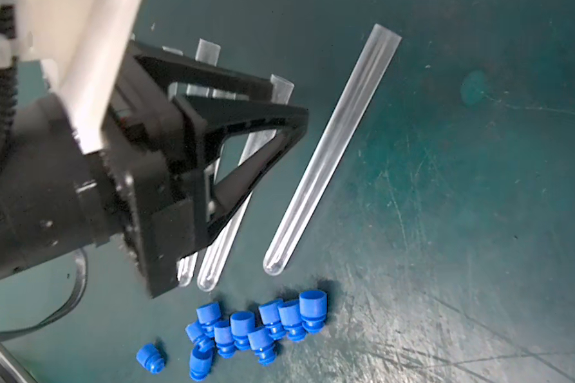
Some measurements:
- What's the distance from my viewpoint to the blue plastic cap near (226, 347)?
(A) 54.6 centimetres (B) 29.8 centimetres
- (B) 29.8 centimetres
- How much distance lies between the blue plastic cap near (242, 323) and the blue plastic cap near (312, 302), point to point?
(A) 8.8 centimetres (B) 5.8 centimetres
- (B) 5.8 centimetres
